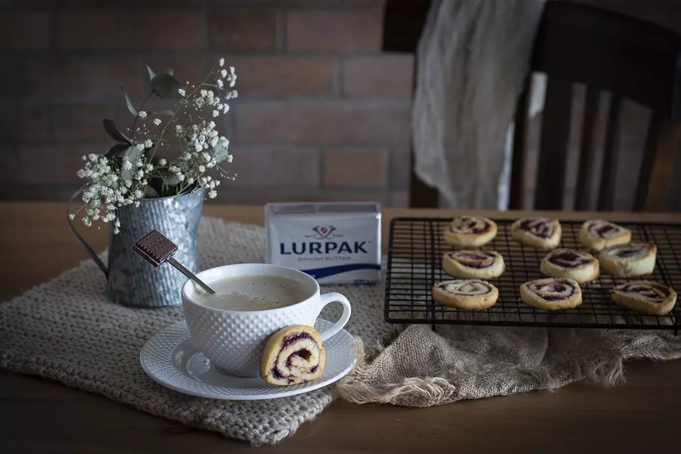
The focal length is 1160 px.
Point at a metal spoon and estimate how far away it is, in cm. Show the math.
Position in the image: (164, 253)
Edges: (140, 238), (214, 293)
Size in the image = sqrt((214 - 140)^2 + (293 - 238)^2) = 92 px
Actual size ≈ 7.0 cm
Distance = focal length * actual size / size in the image = 1160 * 7.0 / 92 = 88.3 cm
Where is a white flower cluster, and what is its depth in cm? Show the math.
Position in the image: (163, 170)
Edges: (71, 218), (237, 95)
Size in the image = sqrt((237 - 71)^2 + (218 - 95)^2) = 207 px
Actual size ≈ 17.0 cm
Distance = focal length * actual size / size in the image = 1160 * 17.0 / 207 = 95.3 cm
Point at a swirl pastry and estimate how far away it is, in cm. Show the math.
Position in the image: (465, 293)
Edges: (432, 292), (498, 295)
Size in the image = sqrt((498 - 432)^2 + (295 - 292)^2) = 66 px
Actual size ≈ 5.4 cm
Distance = focal length * actual size / size in the image = 1160 * 5.4 / 66 = 94.9 cm
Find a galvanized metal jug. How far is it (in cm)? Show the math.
Position in the image: (133, 265)
Edges: (116, 302), (201, 188)
Size in the image = sqrt((201 - 116)^2 + (302 - 188)^2) = 142 px
Actual size ≈ 12.1 cm
Distance = focal length * actual size / size in the image = 1160 * 12.1 / 142 = 98.8 cm
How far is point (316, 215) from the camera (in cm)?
103.3
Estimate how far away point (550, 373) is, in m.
0.869
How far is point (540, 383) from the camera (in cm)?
85.8
